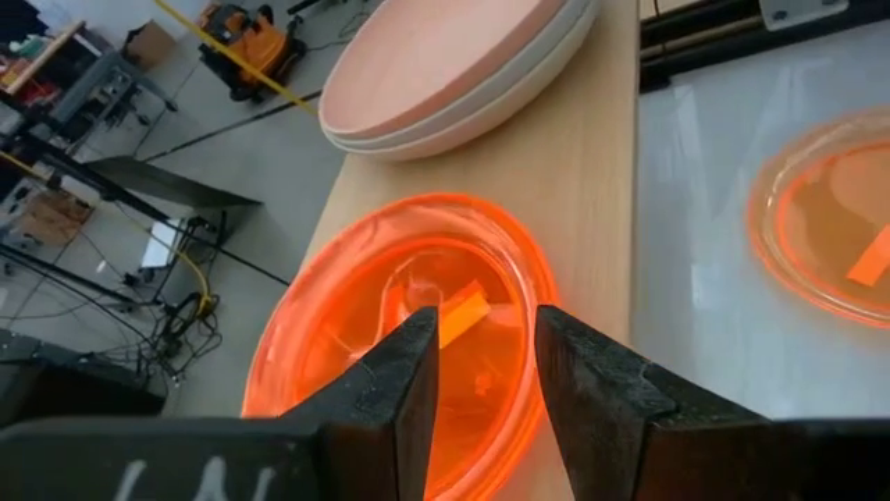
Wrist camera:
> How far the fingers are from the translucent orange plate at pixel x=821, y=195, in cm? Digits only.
29.0
